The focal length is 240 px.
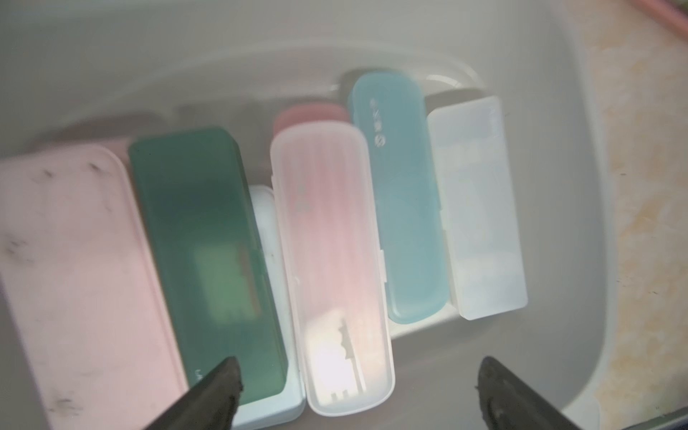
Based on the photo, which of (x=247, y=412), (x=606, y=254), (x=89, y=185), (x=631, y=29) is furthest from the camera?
(x=631, y=29)

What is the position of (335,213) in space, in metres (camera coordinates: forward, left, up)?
(0.197, 0.012, 0.008)

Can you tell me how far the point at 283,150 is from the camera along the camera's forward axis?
189mm

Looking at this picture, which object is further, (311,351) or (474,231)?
(474,231)

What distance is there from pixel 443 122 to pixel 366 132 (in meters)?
0.078

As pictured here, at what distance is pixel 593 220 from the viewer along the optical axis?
17.9 centimetres

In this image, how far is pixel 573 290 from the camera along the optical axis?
0.200 metres

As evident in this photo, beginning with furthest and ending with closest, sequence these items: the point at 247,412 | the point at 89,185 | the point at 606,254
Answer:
the point at 247,412 > the point at 606,254 > the point at 89,185

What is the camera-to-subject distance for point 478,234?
0.778 feet

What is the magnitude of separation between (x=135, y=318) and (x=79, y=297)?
36 mm

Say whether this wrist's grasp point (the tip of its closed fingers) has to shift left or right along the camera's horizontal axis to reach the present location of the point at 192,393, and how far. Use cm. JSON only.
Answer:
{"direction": "left", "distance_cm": 4.8}

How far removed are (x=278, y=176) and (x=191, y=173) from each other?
0.060m

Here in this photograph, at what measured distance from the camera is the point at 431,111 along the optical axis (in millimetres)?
239

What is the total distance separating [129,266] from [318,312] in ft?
0.444

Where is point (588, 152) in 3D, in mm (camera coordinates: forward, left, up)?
(172, -170, 49)

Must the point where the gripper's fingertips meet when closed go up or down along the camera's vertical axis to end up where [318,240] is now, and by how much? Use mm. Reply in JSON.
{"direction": "up", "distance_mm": 38}

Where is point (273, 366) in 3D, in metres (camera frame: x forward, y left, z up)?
(0.193, 0.061, -0.106)

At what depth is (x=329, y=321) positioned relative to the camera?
20.2 centimetres

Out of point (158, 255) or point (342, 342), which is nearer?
point (158, 255)

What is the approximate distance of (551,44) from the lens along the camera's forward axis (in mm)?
164

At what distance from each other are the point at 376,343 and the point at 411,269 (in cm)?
6.8

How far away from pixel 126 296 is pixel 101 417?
80mm

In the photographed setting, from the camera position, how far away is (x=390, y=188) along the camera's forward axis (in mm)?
211

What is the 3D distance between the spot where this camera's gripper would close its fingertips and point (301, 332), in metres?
0.120

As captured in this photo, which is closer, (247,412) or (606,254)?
(606,254)

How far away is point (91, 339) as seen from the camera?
160mm

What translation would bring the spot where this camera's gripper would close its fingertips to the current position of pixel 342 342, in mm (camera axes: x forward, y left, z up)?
(107, 6, -43)
